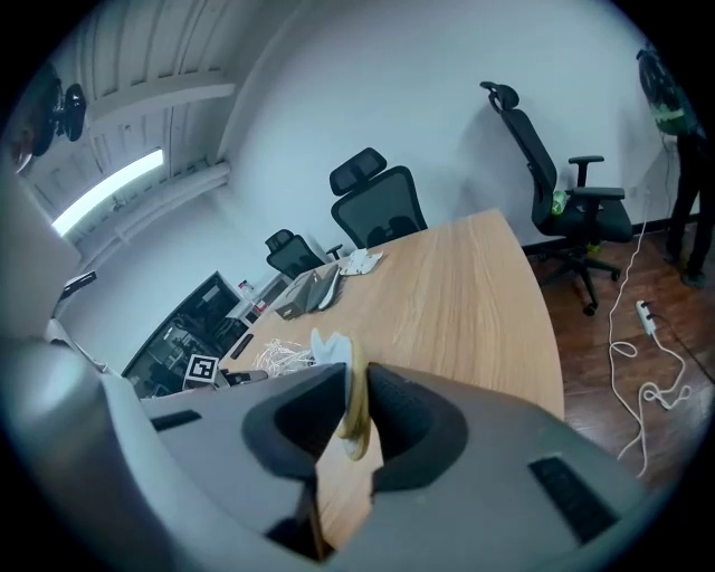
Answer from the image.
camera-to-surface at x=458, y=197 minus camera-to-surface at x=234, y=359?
around 404 millimetres
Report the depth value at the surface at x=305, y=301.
around 636 millimetres
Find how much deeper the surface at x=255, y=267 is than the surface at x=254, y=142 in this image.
around 1248 millimetres
